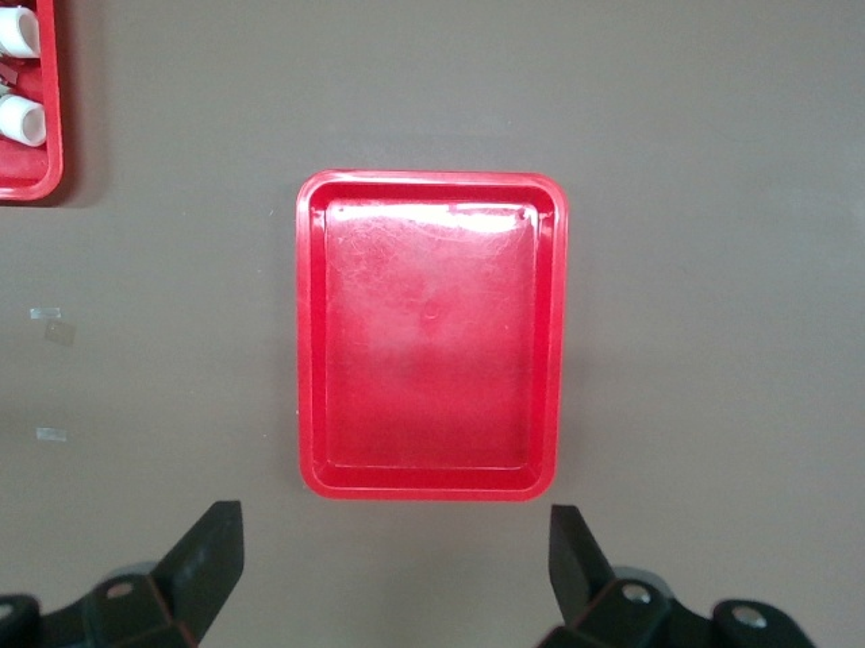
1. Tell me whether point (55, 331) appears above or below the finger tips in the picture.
above
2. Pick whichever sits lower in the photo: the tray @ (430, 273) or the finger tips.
the finger tips
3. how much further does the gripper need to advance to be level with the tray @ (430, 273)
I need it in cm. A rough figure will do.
roughly 39 cm
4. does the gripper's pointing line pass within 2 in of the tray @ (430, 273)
no
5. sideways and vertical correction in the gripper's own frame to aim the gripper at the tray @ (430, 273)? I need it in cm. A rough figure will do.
1 cm to the right, 7 cm up
